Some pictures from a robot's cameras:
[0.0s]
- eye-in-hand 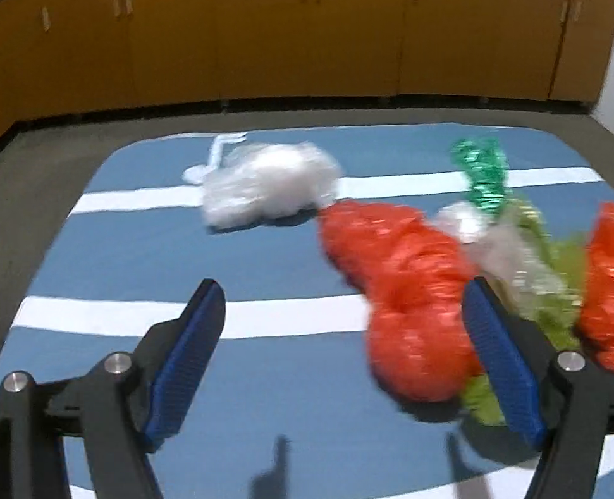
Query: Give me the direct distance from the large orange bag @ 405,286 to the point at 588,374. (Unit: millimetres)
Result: ~117 millimetres
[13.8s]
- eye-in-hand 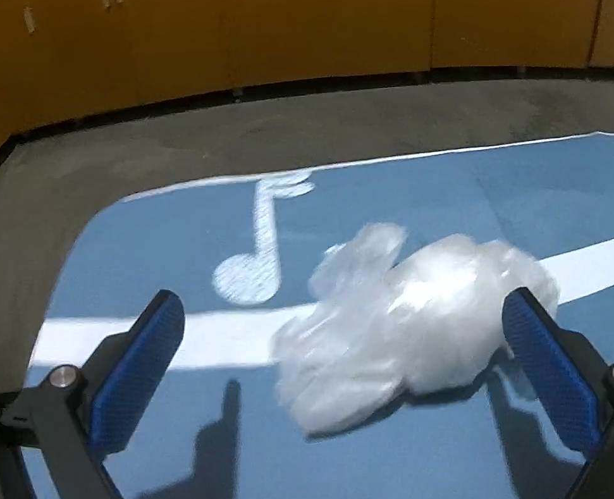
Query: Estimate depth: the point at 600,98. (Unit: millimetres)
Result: ~1183 millimetres
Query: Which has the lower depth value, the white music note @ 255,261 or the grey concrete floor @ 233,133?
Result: The white music note
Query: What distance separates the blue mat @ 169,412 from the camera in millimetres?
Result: ~147 millimetres
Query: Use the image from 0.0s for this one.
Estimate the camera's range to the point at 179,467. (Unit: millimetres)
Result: ~168 millimetres
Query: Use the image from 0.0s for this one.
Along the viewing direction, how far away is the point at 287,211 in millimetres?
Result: ~293 millimetres
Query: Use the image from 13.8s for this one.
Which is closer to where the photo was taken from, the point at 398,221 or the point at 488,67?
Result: The point at 398,221
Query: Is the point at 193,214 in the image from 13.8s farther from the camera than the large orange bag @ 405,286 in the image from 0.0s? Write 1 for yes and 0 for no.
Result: 1
